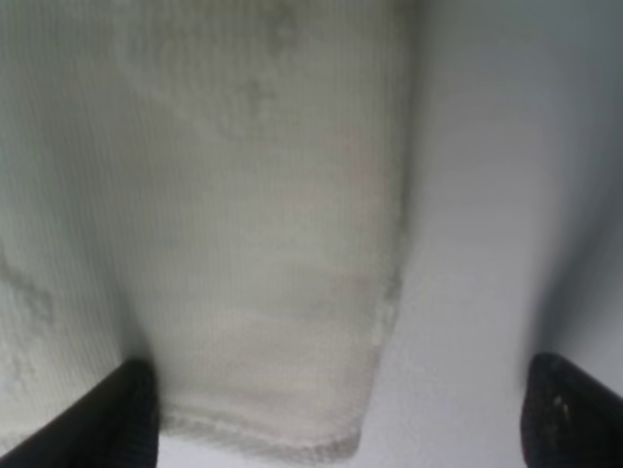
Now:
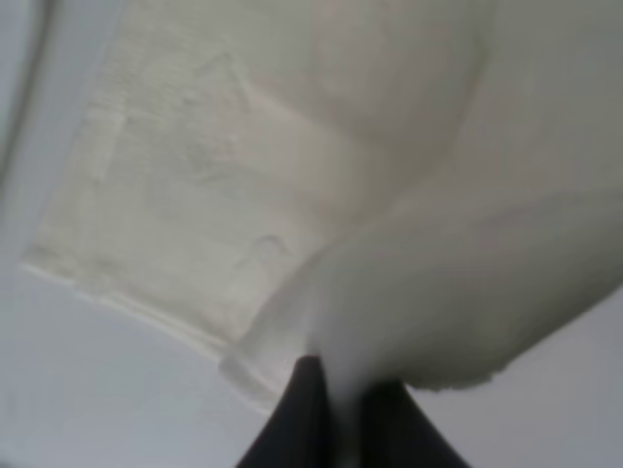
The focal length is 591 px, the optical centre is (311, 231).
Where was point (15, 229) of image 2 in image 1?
out of view
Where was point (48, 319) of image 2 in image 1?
out of view
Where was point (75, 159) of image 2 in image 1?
out of view
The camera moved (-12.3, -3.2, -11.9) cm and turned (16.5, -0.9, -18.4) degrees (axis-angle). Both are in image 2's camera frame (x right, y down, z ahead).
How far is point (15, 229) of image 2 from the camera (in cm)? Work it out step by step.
In image 1: out of view, so can't triangulate
Depth ≈ 23.4 cm
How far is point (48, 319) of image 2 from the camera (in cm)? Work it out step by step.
In image 1: out of view, so can't triangulate
Depth ≈ 23.5 cm
